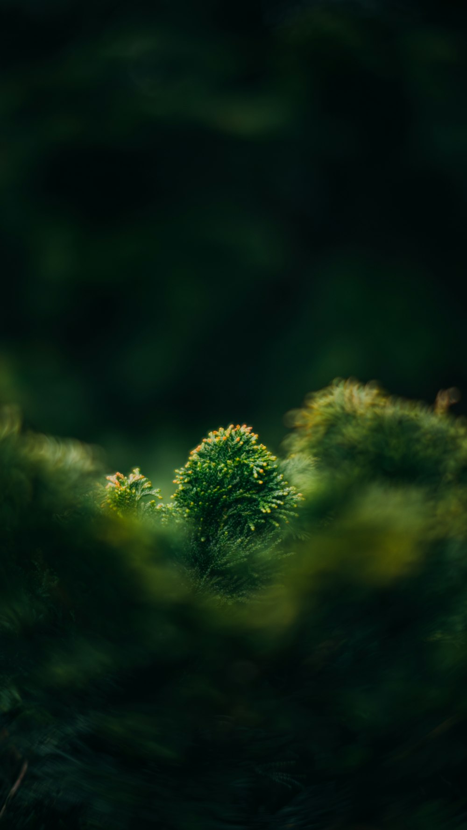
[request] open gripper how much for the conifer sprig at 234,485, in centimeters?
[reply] 5.5 cm
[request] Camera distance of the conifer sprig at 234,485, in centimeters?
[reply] 44.8 cm
